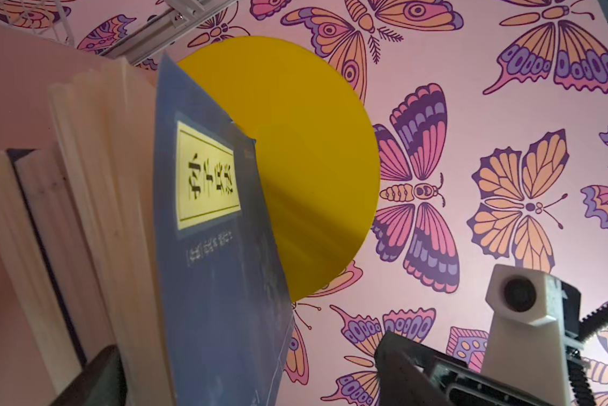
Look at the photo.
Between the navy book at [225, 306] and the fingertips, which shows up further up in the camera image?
The navy book at [225, 306].

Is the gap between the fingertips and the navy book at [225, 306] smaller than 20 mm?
Nope.

